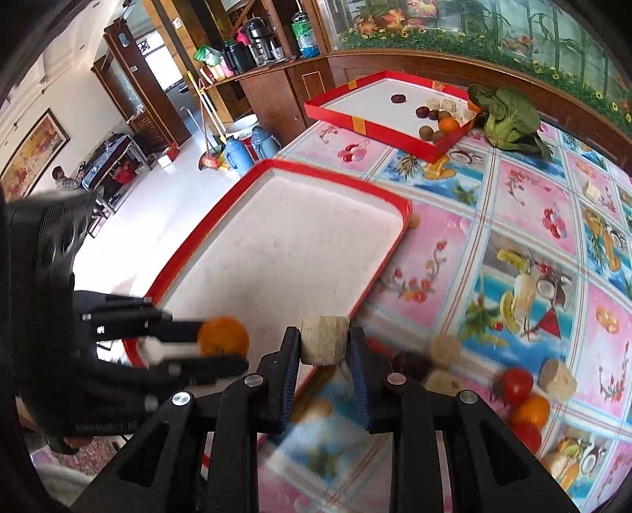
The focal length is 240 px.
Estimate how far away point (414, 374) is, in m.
0.15
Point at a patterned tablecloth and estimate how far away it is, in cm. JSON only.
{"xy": [514, 205], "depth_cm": 21.4}
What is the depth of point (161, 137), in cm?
257.6
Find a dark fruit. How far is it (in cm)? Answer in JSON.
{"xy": [409, 365], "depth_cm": 15.1}
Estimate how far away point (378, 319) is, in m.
0.20
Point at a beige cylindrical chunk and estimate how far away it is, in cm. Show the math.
Location: (325, 339)
Edge pixels: (324, 316), (325, 365)
Size in the image = √((325 - 324)² + (365 - 316)²) = 49 px
True size ≈ 2.3 cm
Distance = focal length × true size / size in the image = 240 × 2.3 / 49 = 11.3 cm
